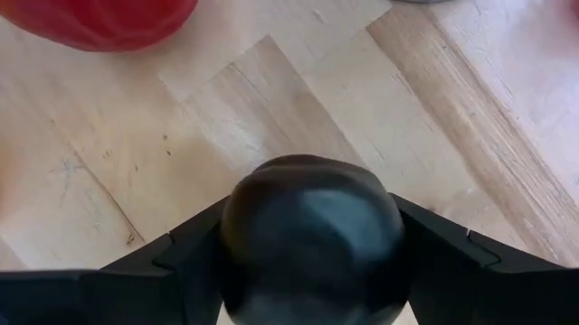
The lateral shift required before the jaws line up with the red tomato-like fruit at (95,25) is 5.9 centimeters left.
